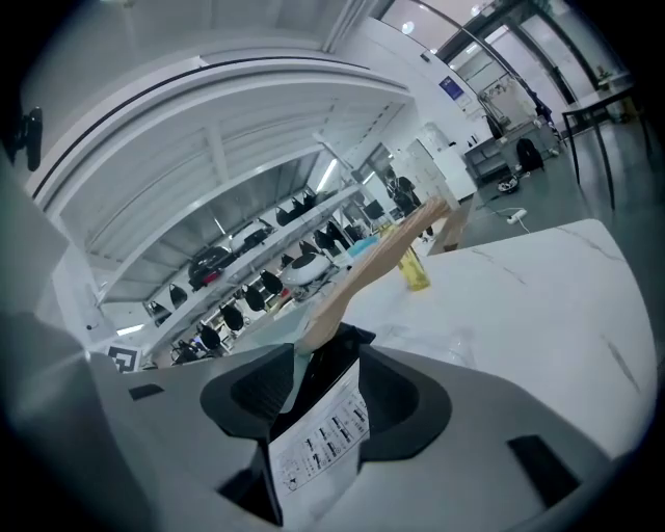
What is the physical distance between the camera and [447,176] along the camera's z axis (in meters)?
2.43

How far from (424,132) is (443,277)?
384.0 centimetres

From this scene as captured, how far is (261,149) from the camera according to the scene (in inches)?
68.93

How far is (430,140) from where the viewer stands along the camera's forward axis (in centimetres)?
229.0

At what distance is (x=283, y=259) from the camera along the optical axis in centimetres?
138.6

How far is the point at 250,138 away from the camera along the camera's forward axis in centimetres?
148.5

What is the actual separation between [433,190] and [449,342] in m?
3.69

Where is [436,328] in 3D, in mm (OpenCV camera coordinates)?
(144, 85, 183)

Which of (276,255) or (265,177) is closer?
(265,177)

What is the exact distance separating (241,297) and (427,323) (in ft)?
4.53

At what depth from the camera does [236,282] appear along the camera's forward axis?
1133 mm

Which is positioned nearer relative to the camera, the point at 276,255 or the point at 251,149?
the point at 276,255

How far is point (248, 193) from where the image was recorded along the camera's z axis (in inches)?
37.46

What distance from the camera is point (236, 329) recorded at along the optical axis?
1096 millimetres

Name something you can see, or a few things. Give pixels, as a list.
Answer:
- white printed label [317, 442]
- handle [378, 260]

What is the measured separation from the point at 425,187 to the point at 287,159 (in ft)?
10.35

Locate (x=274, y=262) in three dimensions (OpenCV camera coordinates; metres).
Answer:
(-0.505, -0.035, 1.349)

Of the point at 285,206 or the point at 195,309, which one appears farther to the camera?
the point at 285,206
